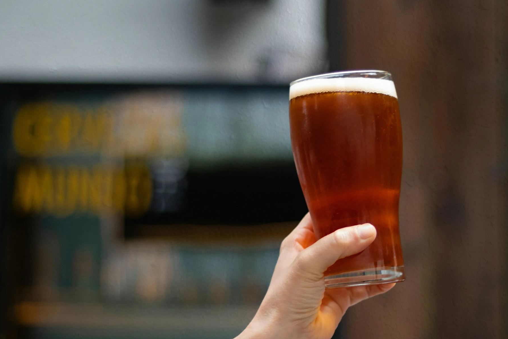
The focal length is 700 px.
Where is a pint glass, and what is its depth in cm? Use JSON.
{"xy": [351, 167], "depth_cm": 49.0}
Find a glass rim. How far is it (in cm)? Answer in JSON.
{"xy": [350, 72], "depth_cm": 49.8}
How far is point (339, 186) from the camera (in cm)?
49.3
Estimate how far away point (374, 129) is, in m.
0.495
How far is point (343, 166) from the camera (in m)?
0.490
